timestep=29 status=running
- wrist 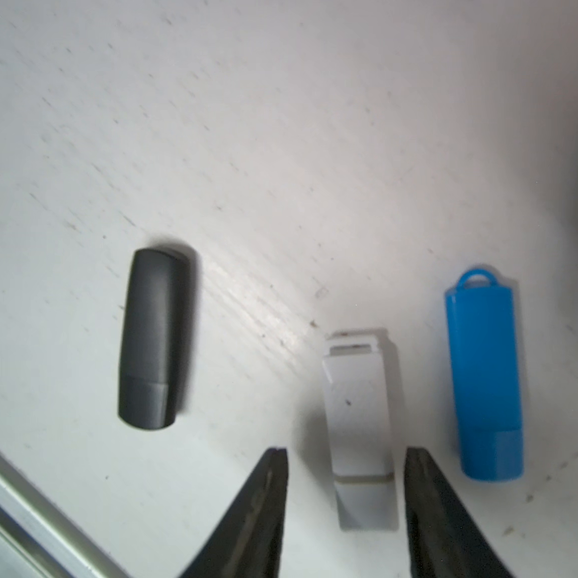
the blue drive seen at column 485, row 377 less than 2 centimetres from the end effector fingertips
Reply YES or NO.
NO
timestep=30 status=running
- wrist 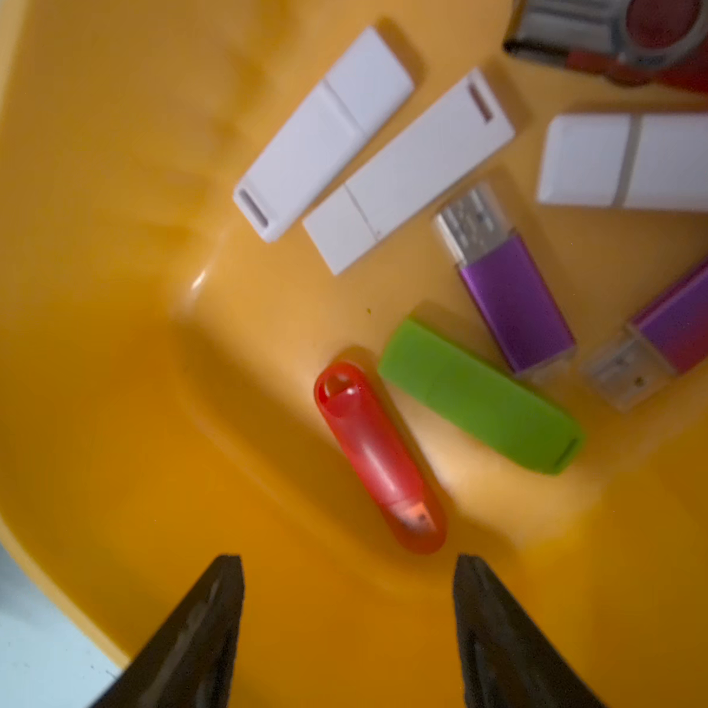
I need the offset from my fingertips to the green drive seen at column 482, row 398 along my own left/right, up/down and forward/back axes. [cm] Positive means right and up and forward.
4.1, 2.7, 3.3
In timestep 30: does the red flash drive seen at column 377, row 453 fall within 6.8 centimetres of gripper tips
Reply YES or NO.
YES
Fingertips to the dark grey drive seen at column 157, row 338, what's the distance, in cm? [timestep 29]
6.2
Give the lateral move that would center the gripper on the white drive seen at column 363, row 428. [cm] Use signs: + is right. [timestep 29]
0.7
